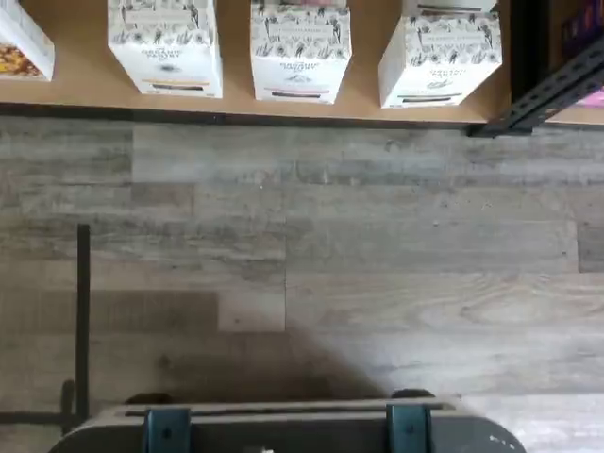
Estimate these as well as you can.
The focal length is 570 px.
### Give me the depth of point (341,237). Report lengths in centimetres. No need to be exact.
92

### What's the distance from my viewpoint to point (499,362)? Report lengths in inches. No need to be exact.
36

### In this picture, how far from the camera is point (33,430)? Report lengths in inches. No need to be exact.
34

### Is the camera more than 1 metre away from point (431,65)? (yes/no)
no

